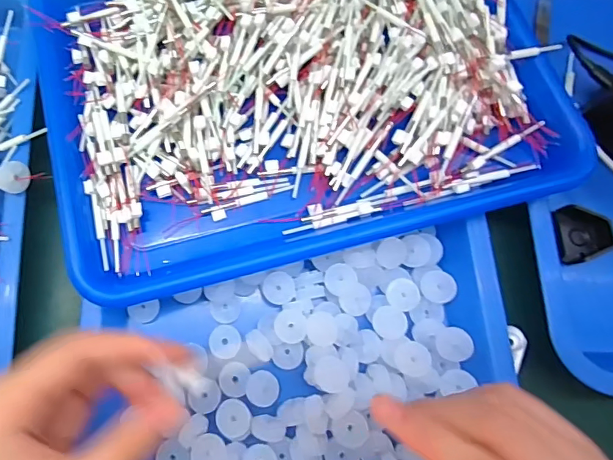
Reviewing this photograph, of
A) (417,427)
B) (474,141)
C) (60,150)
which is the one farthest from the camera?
(474,141)

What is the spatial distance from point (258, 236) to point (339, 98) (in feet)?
0.346

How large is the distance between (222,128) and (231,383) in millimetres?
166

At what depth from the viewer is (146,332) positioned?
0.301m

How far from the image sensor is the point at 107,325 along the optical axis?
11.01 inches

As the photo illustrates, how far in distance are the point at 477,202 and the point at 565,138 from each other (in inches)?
2.56

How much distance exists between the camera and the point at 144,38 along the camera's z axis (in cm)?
28.7

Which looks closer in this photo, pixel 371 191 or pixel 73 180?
pixel 73 180

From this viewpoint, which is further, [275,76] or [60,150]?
[275,76]

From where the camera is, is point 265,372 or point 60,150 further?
point 265,372

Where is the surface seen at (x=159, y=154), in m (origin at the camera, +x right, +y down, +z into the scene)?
(-0.096, -0.049, 0.280)

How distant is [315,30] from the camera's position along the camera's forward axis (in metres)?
0.312

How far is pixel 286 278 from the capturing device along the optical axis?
0.308 m

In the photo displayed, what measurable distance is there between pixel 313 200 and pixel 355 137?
1.94 inches

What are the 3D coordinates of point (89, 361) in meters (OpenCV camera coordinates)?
(-0.093, 0.056, 0.186)

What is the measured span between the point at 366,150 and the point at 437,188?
0.050m

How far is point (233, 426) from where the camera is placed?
28.7 cm

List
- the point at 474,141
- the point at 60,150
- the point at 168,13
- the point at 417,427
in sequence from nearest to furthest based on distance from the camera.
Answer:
the point at 417,427
the point at 60,150
the point at 168,13
the point at 474,141

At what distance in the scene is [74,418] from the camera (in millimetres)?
216

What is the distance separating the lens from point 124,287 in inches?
10.51

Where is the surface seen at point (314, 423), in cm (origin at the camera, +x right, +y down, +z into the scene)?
(0.2, 11.8, 29.8)

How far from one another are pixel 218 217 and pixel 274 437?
0.140 metres

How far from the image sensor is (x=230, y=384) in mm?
300
